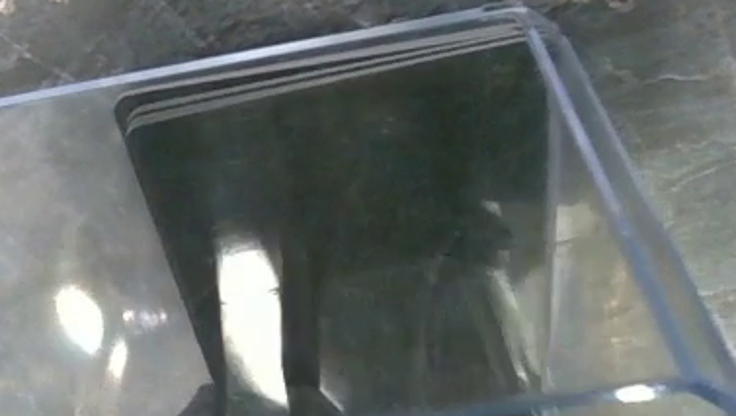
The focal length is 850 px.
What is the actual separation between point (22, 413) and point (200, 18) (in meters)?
0.09

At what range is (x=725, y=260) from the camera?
146 mm

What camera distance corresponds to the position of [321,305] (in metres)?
0.14

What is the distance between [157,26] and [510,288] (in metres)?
0.07

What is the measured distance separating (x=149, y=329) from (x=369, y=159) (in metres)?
0.05

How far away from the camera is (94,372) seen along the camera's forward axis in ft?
0.49

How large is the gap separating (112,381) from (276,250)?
47 millimetres

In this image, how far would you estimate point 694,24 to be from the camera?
11.7cm

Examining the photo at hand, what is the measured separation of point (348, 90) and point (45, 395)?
8.7cm

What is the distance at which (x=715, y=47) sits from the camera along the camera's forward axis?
0.12 m

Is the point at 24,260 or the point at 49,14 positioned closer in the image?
the point at 49,14

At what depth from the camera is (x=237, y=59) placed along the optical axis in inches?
4.48

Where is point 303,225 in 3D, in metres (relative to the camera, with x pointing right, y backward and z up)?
(-0.010, -0.129, -0.003)

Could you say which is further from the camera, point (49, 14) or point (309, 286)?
point (309, 286)

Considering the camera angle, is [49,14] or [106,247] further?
[106,247]

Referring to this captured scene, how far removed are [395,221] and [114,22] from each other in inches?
1.93

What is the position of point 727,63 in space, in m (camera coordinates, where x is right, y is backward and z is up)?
(0.047, -0.121, 0.019)

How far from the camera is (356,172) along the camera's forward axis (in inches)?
4.89

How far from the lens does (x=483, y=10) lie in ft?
0.37

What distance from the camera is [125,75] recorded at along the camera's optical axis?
114mm

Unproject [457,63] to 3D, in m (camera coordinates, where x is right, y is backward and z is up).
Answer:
(0.011, -0.116, 0.019)
